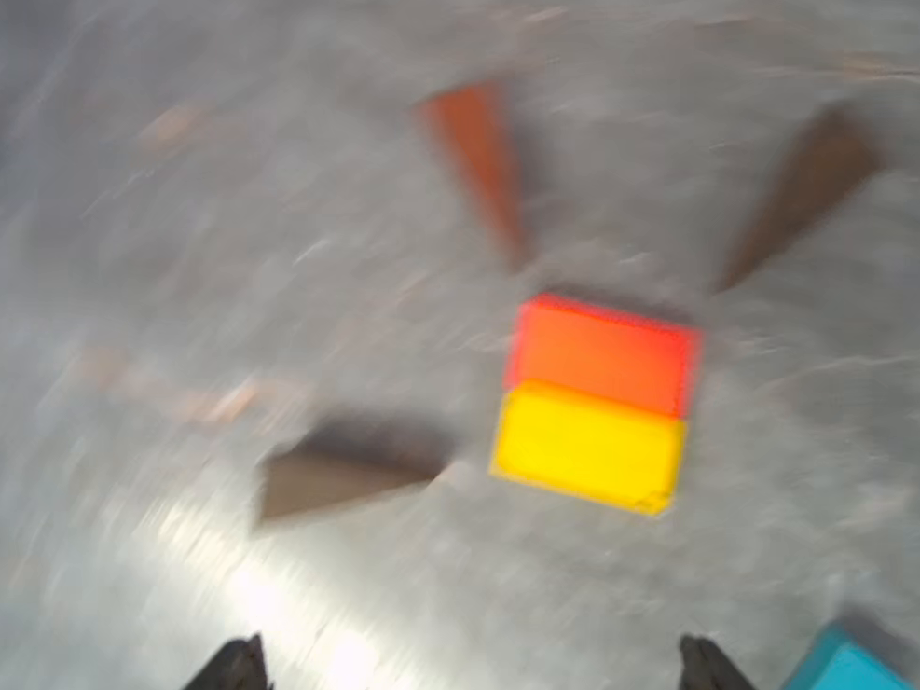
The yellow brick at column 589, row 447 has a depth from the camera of 21.5 centimeters.
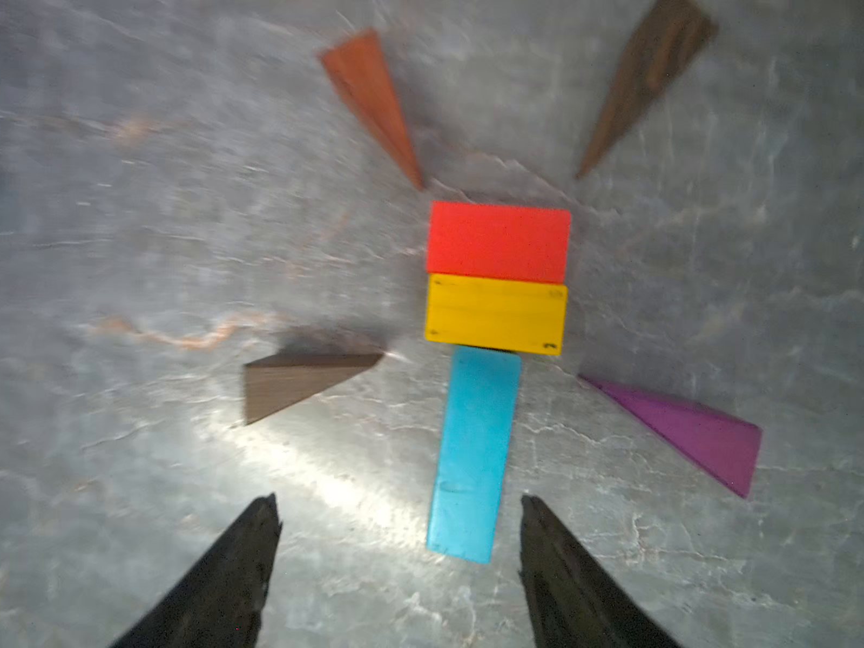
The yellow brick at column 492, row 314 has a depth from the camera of 15.9 centimeters.
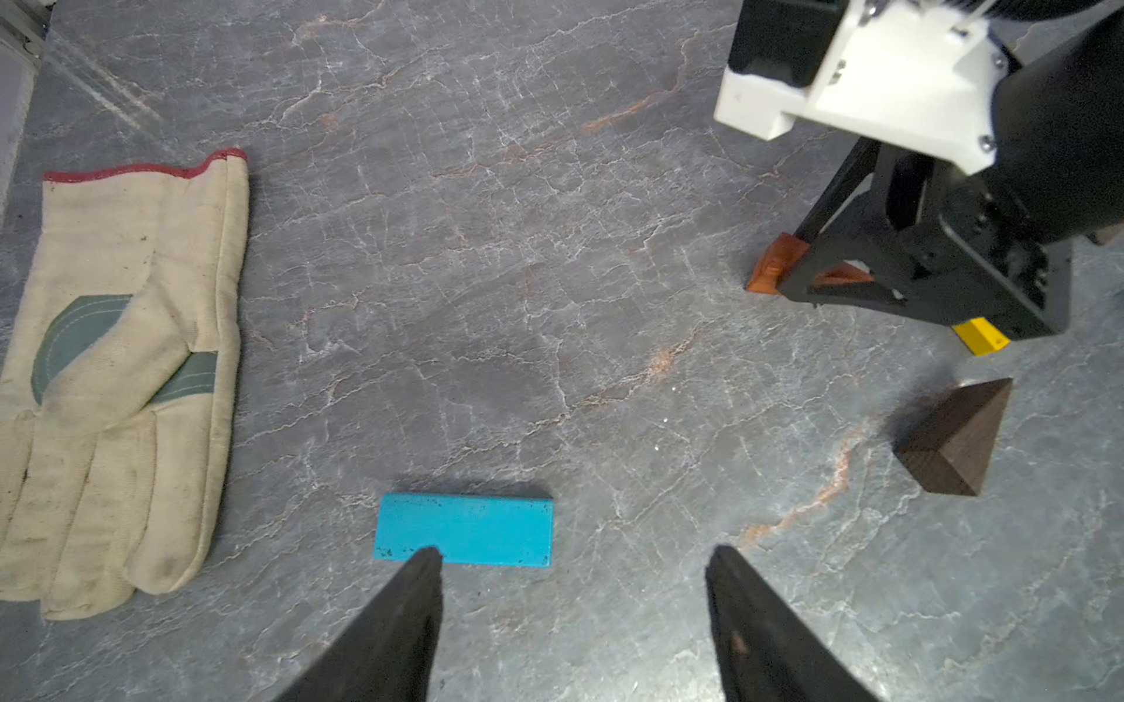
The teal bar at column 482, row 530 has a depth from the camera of 20.2 centimeters.
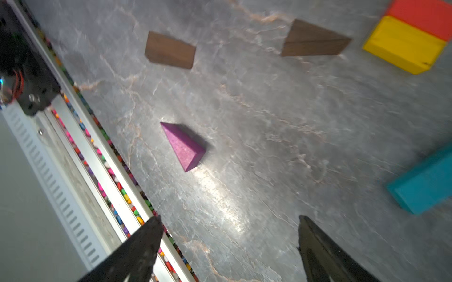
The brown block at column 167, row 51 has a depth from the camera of 20.2 centimeters.
